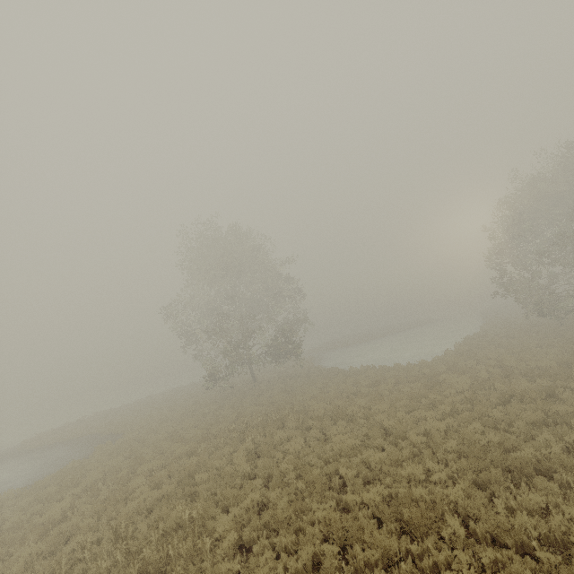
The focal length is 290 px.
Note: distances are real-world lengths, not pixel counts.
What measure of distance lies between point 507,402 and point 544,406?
6.17 ft

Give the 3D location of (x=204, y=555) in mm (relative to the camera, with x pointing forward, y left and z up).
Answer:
(7461, 2157, -6983)

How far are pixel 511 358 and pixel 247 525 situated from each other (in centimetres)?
1713

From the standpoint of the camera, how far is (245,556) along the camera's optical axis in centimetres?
729

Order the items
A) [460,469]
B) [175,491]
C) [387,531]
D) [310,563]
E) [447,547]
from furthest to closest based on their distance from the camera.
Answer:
[175,491] > [460,469] > [387,531] > [310,563] > [447,547]

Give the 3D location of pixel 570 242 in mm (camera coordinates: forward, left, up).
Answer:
(19938, -19719, 3084)

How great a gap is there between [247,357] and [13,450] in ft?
80.5

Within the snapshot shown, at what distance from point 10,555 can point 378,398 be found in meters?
16.2

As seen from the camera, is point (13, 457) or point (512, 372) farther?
point (13, 457)

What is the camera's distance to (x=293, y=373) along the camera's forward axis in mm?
31406

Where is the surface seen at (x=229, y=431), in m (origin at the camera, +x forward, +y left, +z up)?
(15.92, 3.21, -8.04)

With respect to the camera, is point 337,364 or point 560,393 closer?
point 560,393

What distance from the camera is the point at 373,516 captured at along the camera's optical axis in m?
7.79

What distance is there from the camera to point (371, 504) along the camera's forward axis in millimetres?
7676

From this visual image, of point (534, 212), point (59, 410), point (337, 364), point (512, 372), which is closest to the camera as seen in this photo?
point (512, 372)

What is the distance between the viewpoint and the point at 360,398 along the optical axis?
17.6 metres

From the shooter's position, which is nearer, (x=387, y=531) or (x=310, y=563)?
(x=310, y=563)

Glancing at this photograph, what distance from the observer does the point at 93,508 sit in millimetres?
10797

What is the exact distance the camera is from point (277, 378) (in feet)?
106

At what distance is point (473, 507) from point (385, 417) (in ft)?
21.3

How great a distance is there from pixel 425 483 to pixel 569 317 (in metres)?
31.5

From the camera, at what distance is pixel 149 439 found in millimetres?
18469
